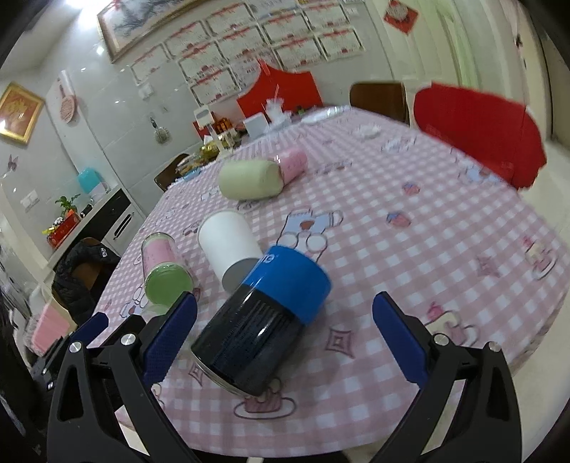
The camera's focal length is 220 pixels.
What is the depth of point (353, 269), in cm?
20.7
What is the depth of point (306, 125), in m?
0.715
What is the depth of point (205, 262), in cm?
31.5
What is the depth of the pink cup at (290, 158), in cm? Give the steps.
Actual size ≈ 5.2 cm
Edges: (286, 149), (298, 175)
Size in the image = √((298 - 286)² + (175 - 149)²) = 29 px
Distance from the camera = focal length · actual size / size in the image = 220 · 5.2 / 29 = 39.4 cm
